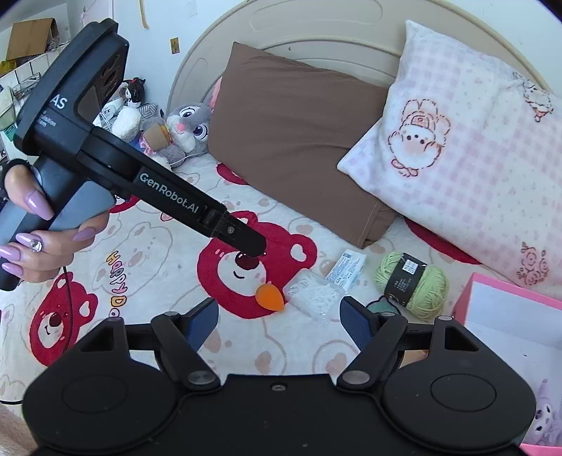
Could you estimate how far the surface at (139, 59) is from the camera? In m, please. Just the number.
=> 1.119
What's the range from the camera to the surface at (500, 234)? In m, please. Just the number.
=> 0.336
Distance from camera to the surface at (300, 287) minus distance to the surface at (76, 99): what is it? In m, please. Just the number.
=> 0.323
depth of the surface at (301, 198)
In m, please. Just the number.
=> 0.551
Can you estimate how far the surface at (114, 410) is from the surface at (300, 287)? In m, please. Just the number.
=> 0.382
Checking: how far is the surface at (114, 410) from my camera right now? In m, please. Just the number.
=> 0.041
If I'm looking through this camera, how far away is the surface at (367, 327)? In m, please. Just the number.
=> 0.097
